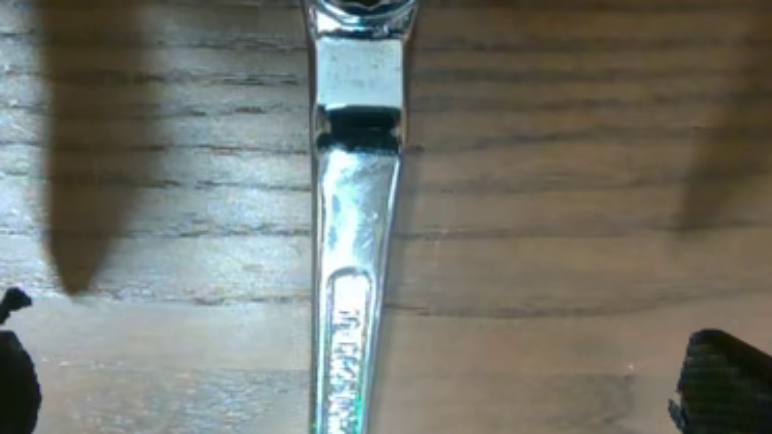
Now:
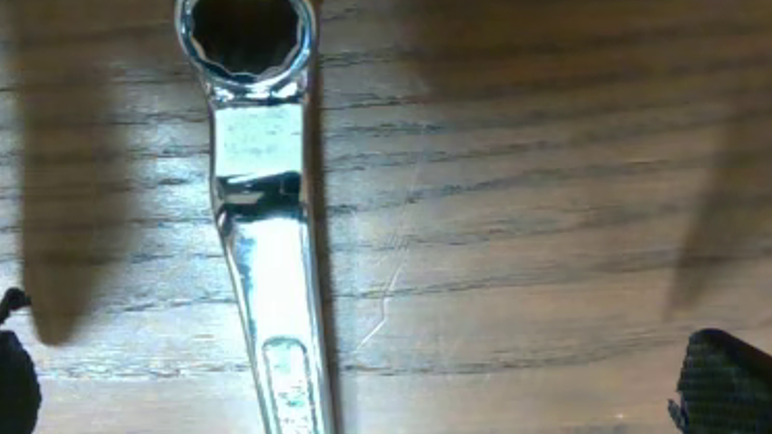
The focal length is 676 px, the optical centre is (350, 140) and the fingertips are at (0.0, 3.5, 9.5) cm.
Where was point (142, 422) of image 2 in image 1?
[176, 348]
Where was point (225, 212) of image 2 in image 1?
[322, 142]
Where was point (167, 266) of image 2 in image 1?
[229, 194]
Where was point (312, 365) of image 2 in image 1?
[373, 300]
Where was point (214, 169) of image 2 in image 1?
[315, 97]
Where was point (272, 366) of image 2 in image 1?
[333, 298]
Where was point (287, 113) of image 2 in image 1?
[389, 48]
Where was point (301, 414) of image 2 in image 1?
[352, 348]
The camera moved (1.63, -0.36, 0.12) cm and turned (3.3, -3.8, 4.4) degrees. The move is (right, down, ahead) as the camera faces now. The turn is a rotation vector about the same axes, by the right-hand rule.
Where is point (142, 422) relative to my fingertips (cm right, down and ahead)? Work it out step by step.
In image 1: (176, 348)
Lens distortion: small
With the camera's turn undone = (176, 348) rotated by (-3.3, 3.8, -4.4) degrees = (238, 399)
Shift in x = 238 - 142 = 96 px
Pixels from centre = 238 - 350 = -112 px
Depth = (focal length * move right - pixels from centre * move ahead) / shift = (676 * 1.63 - (-112) * 0.12) / 96 = (1101.88 - (-13.44)) / 96 = 1115.32 / 96 = 11.6 cm
Right of the camera = (x - centre x) * depth / focal length = (142 - 350) * 11.6 / 676 = -3.6 cm
Down from the camera = (y - centre y) * depth / focal length = (422 - 140) * 11.6 / 676 = 4.8 cm
From the fingertips = (right, down, depth) - fingertips = (-3.6, 4.8, 11.6) - (0.0, 3.5, 9.5) = (-3.6, 1.3, 2.1) cm
Between the fingers? no
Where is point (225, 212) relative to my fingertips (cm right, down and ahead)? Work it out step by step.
In image 1: (322, 142)
Lens distortion: small
With the camera's turn undone = (322, 142) rotated by (-3.3, 3.8, -4.4) degrees = (369, 181)
Shift in x = 369 - 225 = 144 px
Pixels from centre = 369 - 350 = 19 px
Depth = (focal length * move right - pixels from centre * move ahead) / shift = (676 * 1.63 - 19 * 0.12) / 144 = (1101.88 - 2.28) / 144 = 1099.6 / 144 = 7.6 cm
Right of the camera = (x - centre x) * depth / focal length = (225 - 350) * 7.6 / 676 = -1.4 cm
Down from the camera = (y - centre y) * depth / focal length = (212 - 140) * 7.6 / 676 = 0.8 cm
From the fingertips = (right, down, depth) - fingertips = (-1.4, 0.8, 7.6) - (0.0, 3.5, 9.5) = (-1.4, -2.7, -1.9) cm
Between the fingers? no
